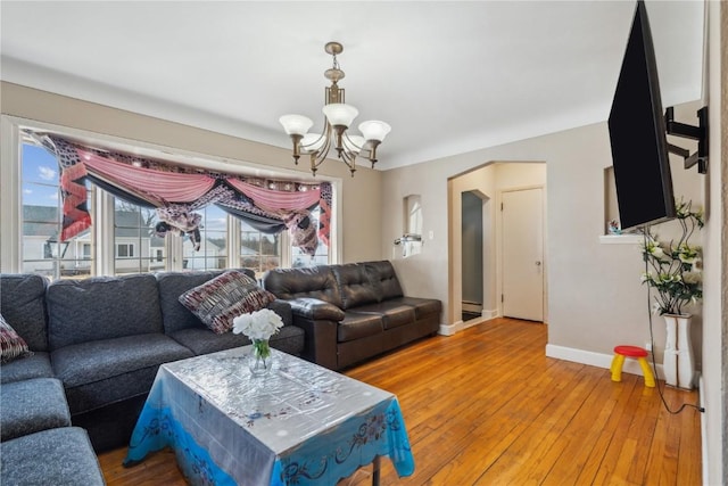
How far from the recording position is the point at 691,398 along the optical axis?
2521mm

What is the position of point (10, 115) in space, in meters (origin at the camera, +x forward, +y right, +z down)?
(2.38, -2.50, -0.90)

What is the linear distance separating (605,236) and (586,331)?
3.16ft

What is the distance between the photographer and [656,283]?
275 cm

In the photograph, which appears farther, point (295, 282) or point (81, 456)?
point (295, 282)

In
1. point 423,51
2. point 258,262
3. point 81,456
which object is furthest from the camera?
point 258,262

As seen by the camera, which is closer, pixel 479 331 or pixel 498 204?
pixel 479 331

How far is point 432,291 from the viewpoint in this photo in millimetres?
4539

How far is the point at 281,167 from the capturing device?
392 centimetres

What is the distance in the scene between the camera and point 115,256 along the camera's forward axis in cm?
297

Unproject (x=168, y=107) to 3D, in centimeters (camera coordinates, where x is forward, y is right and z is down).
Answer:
(304, -177, -123)

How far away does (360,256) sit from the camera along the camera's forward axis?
4.80 m

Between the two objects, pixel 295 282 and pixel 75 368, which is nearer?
pixel 75 368

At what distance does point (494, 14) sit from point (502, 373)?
2824mm

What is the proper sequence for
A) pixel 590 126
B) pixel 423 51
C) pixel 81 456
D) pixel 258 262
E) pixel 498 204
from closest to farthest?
pixel 81 456 → pixel 423 51 → pixel 590 126 → pixel 258 262 → pixel 498 204

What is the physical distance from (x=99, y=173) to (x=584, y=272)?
14.7 feet

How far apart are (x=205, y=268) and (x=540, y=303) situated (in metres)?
4.64

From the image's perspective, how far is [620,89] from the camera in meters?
1.64

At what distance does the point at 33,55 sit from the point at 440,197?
157 inches

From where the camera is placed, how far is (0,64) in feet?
7.55

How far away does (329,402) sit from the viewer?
146 centimetres

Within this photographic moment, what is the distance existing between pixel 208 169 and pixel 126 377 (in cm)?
217

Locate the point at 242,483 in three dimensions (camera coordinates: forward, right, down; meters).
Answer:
(1.22, -0.44, 0.88)
